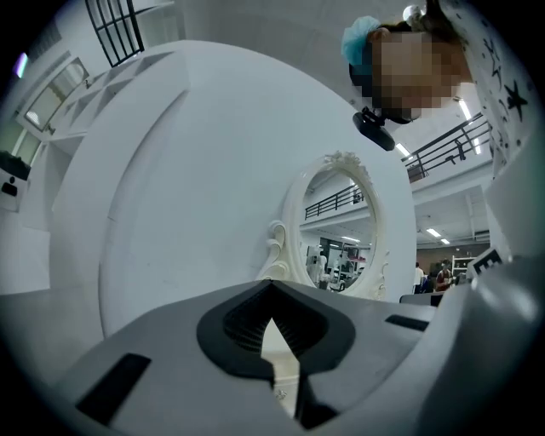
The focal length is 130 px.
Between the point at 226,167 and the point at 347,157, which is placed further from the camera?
the point at 347,157

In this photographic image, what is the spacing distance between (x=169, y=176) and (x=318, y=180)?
61.2cm

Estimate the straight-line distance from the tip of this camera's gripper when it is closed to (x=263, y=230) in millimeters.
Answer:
344

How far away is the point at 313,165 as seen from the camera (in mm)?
494

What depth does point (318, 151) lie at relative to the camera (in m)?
0.56

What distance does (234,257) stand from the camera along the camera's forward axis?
0.42 m

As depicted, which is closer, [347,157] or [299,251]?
[299,251]

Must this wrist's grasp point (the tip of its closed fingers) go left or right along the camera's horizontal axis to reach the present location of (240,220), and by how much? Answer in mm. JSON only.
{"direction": "left", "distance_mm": 119}

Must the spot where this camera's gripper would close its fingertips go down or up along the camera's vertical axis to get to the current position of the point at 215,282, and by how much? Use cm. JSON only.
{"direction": "down", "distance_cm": 16.4}

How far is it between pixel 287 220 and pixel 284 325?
0.36 metres

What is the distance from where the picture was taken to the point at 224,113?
19.77 inches

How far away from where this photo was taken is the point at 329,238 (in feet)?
1.67

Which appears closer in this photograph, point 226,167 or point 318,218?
point 226,167

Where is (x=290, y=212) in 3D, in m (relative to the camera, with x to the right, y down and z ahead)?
(0.064, -0.019, 0.437)

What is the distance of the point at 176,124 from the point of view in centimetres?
44.5

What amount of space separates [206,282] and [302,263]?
33.2cm

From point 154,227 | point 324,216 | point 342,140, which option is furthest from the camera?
point 342,140

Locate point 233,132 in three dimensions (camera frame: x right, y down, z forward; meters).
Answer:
(-0.169, -0.376, 0.492)

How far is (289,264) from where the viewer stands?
400 mm

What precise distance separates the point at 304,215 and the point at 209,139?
1.674ft

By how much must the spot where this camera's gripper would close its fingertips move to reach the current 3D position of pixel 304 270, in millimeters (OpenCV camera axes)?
(100, 123, 298)

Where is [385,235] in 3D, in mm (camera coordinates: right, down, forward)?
(580, 90, 533)

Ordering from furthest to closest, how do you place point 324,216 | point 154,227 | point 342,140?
point 342,140 → point 324,216 → point 154,227

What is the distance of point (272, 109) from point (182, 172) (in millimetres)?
547

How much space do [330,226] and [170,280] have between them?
649 millimetres

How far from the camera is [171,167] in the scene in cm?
41.4

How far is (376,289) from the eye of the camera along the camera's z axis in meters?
0.47
